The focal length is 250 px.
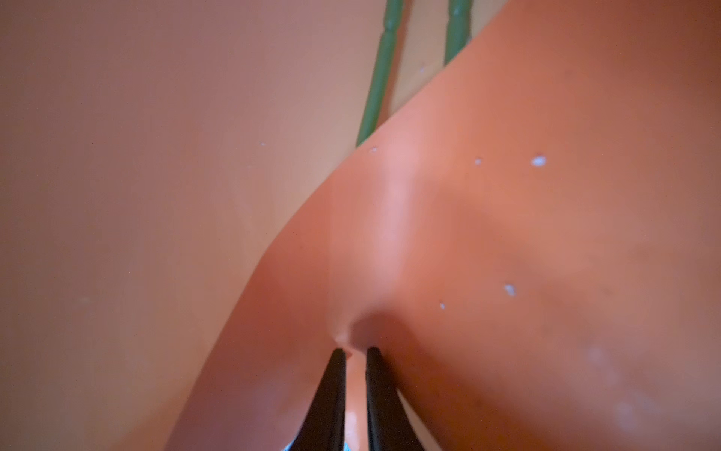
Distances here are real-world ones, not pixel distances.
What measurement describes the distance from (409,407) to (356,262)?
51 mm

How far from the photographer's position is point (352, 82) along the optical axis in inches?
3.55

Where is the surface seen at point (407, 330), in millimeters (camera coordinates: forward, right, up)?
(87, 17, -36)

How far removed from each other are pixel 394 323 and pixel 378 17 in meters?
0.097

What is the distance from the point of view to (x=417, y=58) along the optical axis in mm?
75

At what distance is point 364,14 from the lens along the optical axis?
0.282 feet

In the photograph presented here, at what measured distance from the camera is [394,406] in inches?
2.60

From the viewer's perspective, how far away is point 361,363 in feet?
0.327

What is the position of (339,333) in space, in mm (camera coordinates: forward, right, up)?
(106, -7, -44)

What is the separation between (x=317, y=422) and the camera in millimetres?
62

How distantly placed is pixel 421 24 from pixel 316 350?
121 mm

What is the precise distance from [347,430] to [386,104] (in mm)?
121

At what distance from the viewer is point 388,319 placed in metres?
0.091

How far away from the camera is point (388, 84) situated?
8.3 centimetres

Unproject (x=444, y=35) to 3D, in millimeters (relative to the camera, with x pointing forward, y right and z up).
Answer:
(69, 24, 47)

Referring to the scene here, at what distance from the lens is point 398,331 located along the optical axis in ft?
0.291
